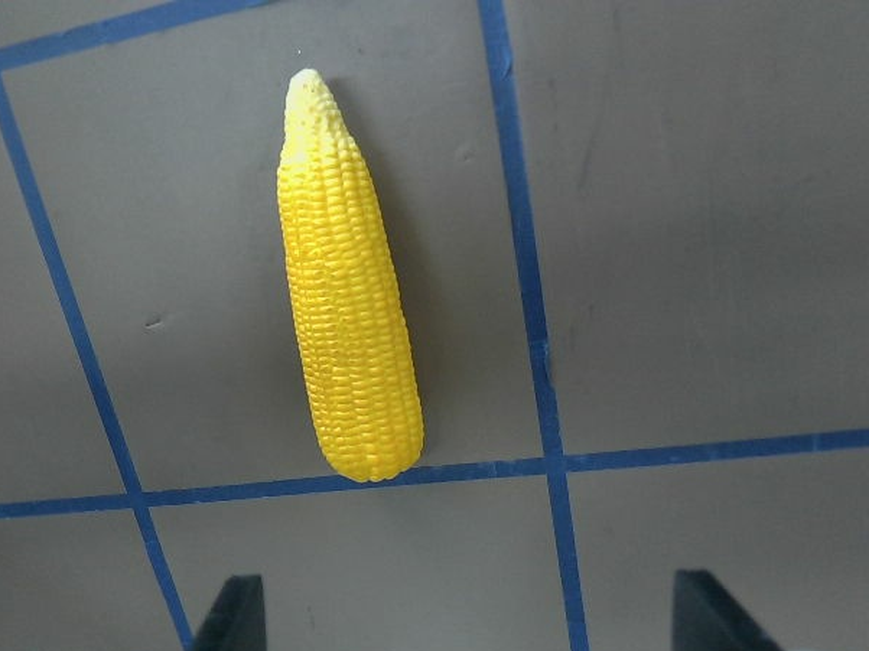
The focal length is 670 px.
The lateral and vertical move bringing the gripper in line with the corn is 3.8 cm left and 5.3 cm up.
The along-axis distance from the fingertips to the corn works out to 13.0 cm.
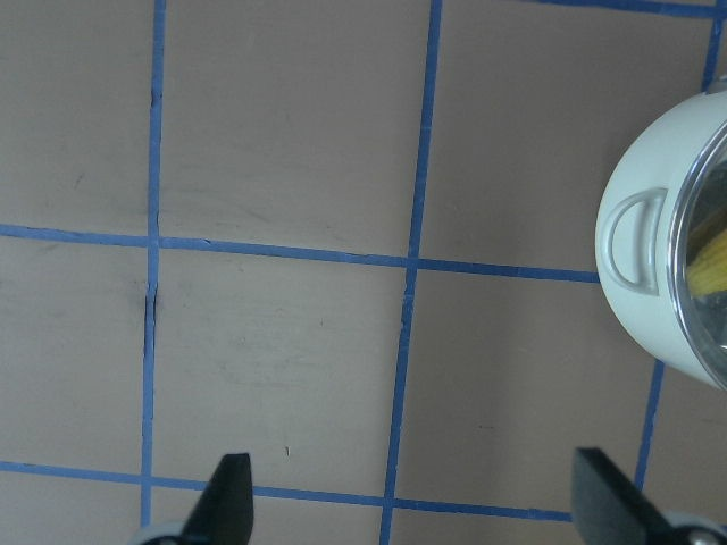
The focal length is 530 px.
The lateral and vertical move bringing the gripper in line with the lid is 25.8 cm right and 5.6 cm up.
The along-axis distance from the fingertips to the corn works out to 25.0 cm.
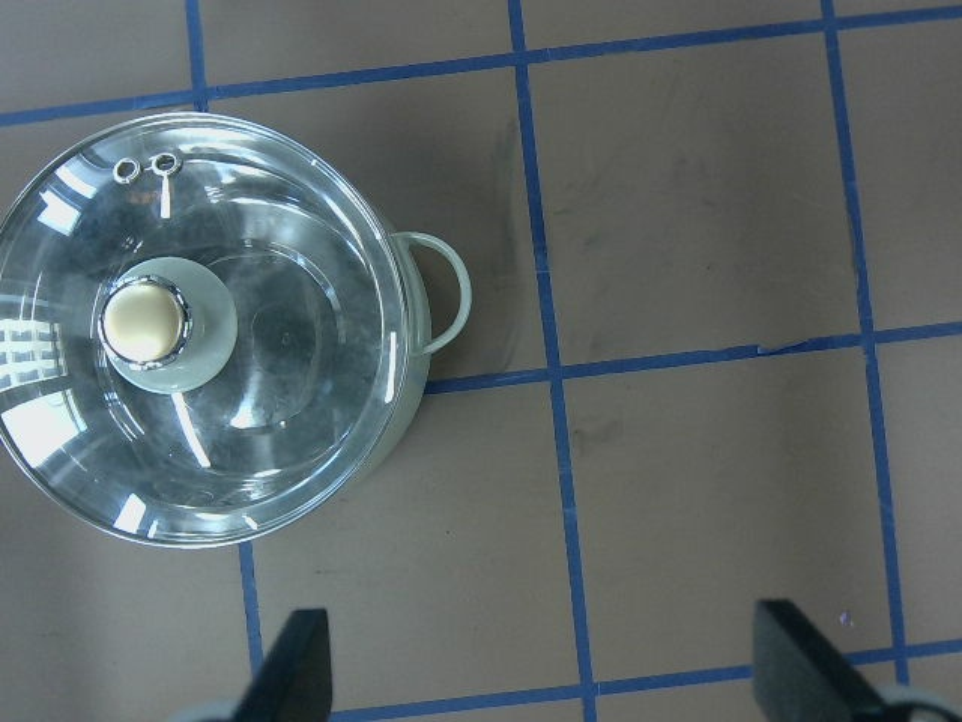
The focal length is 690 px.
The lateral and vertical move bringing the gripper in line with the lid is 15.1 cm left and 5.8 cm up.
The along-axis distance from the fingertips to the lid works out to 19.0 cm.
